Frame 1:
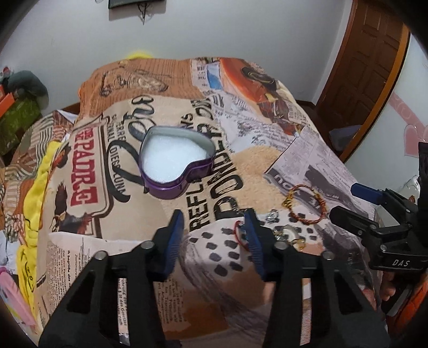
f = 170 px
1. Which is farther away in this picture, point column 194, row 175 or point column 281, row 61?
point column 281, row 61
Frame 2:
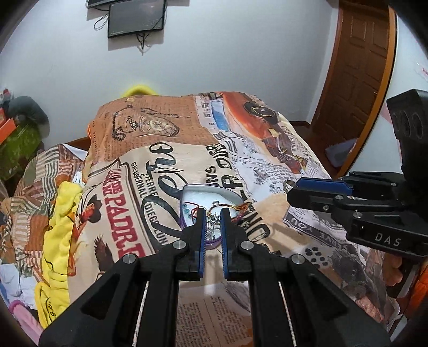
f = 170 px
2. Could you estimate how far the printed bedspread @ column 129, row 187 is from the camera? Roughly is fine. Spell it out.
twenty-five centimetres
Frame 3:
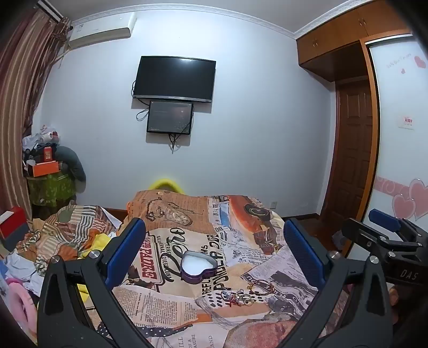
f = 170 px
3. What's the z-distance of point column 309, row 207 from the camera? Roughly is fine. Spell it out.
two hundred two centimetres
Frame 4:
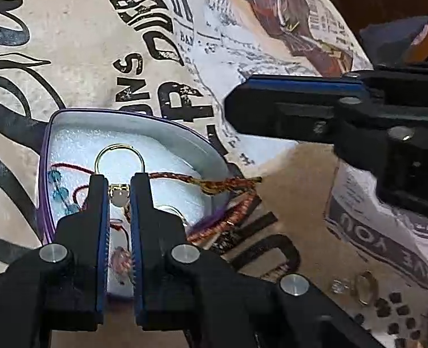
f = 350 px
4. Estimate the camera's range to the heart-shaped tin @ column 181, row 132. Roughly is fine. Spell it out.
nineteen centimetres
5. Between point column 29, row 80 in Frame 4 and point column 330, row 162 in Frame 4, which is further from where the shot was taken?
point column 330, row 162 in Frame 4
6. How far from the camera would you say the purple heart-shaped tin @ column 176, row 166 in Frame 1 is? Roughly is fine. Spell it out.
nineteen centimetres
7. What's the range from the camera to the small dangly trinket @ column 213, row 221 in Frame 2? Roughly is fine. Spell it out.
twenty-three centimetres
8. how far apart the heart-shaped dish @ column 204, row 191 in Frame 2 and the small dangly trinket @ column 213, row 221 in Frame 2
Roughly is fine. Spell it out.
six centimetres
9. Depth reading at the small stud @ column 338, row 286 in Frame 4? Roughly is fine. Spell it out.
eighteen centimetres
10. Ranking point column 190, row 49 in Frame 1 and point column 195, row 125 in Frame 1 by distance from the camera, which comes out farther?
point column 190, row 49 in Frame 1
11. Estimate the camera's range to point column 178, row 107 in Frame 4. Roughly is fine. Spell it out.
twenty-three centimetres
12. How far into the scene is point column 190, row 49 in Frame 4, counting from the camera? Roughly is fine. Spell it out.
twenty-eight centimetres
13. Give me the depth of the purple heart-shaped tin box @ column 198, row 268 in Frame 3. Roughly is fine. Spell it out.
thirty-eight centimetres
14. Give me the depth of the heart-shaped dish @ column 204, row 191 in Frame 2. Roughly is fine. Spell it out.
twenty-seven centimetres
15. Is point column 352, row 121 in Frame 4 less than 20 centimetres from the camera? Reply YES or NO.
YES
